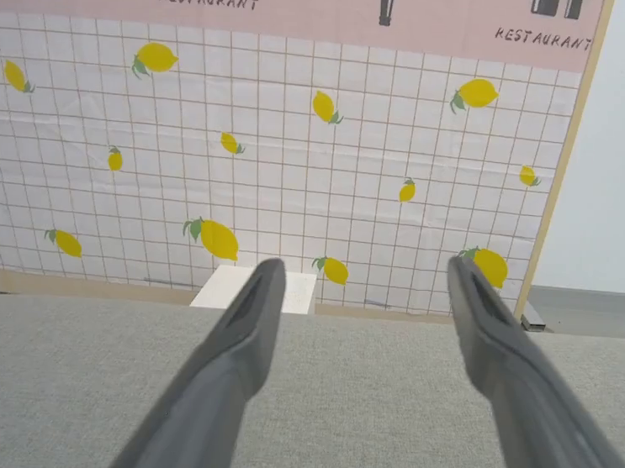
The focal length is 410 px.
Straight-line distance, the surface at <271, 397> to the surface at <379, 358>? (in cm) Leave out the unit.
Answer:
9.3
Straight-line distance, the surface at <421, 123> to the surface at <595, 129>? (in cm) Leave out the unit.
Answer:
43.9
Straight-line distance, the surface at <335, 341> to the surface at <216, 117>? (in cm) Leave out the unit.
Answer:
54.8
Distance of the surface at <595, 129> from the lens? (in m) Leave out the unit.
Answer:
0.849
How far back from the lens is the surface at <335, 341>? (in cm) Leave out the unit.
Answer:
34.7
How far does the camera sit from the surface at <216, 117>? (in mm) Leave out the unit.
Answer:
764
